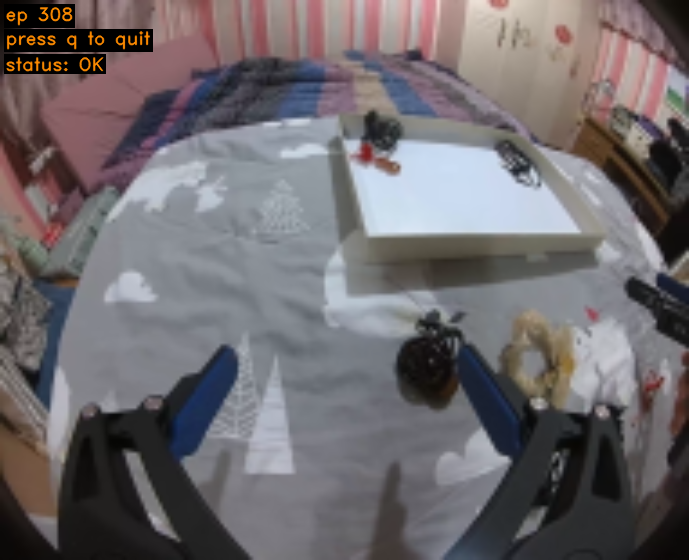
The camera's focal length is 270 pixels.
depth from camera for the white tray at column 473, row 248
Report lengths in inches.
8.3 inches
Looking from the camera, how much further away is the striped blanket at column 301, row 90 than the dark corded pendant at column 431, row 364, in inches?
36.1 inches
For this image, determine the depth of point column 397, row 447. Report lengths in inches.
5.5 inches
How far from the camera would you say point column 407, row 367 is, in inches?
6.4 inches
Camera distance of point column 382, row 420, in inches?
5.9 inches
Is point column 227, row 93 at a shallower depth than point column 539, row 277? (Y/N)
N
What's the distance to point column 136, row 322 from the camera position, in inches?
7.0 inches
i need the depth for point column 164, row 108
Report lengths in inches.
38.2 inches
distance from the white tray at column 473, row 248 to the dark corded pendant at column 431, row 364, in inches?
4.4 inches
